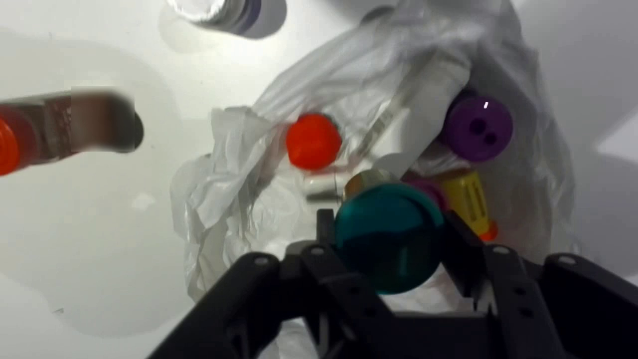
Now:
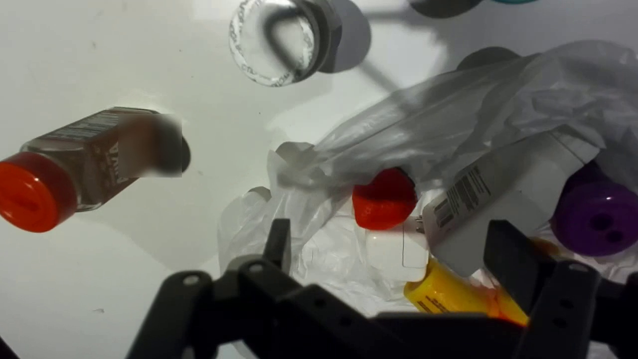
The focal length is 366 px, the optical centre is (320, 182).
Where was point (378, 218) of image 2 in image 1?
[309, 155]
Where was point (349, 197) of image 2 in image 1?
[284, 146]
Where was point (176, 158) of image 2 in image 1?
[130, 135]
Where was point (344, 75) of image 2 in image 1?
[267, 41]
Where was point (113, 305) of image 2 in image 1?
[73, 302]
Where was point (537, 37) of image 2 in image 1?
out of view
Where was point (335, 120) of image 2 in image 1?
[267, 83]
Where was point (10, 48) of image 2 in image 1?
out of view
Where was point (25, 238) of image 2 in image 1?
out of view
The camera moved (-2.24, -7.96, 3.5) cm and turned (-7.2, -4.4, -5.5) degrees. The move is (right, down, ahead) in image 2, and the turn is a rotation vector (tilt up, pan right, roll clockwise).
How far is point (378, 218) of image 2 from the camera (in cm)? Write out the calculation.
Same point in image 1: (309, 155)
Lens distortion: small
Without the rotation = (309, 155) rotated by (7.2, 4.4, 5.5) degrees = (342, 108)
Parallax in y = 108 - 218 = -110 px
Pixels from centre = 108 - 182 = -74 px
Depth = (focal length * move down - pixels from centre * move ahead) / parallax = (366 * (-7.96) - (-74) * 3.5) / (-110) = (-2913.36 - (-259)) / (-110) = -2654.36 / (-110) = 24.1 cm
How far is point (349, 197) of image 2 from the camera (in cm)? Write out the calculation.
Same point in image 1: (284, 146)
Lens distortion: small
Without the rotation = (284, 146) rotated by (7.2, 4.4, 5.5) degrees = (318, 97)
Parallax in y = 97 - 197 = -100 px
Pixels from centre = 97 - 182 = -85 px
Depth = (focal length * move down - pixels from centre * move ahead) / parallax = (366 * (-7.96) - (-85) * 3.5) / (-100) = (-2913.36 - (-297.5)) / (-100) = -2615.86 / (-100) = 26.2 cm
